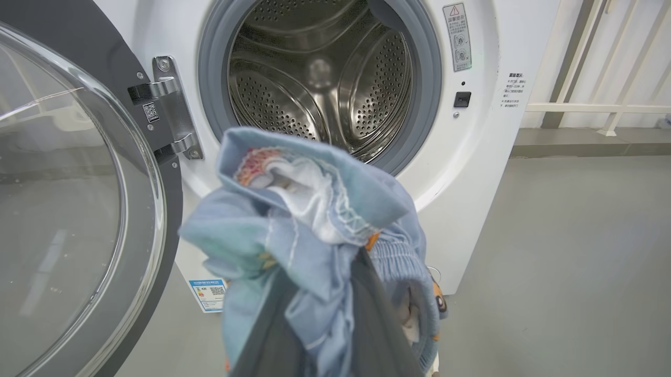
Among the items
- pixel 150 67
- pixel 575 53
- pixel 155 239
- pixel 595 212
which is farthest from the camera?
pixel 575 53

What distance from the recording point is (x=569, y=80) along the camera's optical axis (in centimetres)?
112.2

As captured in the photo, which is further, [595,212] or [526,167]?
[526,167]

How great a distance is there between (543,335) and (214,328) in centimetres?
67.7

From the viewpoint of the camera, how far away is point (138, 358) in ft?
1.58

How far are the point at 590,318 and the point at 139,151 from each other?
839mm

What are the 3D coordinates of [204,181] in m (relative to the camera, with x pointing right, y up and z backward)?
(-0.195, 0.000, -0.390)

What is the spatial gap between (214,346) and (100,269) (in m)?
0.36

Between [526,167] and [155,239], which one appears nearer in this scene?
[155,239]

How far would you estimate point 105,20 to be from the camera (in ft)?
0.73

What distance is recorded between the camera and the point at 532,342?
0.49 m

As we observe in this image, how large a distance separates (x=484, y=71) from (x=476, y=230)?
10.81 inches

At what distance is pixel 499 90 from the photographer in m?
0.34

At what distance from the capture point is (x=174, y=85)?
1.029 ft

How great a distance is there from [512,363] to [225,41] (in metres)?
0.70

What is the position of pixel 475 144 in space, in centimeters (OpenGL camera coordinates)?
(21.0, 5.4, -37.6)

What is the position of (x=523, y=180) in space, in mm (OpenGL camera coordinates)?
(752, 3, -996)

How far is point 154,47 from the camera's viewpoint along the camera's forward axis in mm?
295

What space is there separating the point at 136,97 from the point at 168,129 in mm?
49

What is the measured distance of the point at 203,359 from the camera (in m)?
0.48

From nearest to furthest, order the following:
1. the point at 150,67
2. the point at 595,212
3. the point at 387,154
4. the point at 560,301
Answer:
the point at 150,67 < the point at 387,154 < the point at 560,301 < the point at 595,212

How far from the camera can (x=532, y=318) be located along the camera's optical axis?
527 millimetres

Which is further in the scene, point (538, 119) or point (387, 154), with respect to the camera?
point (538, 119)
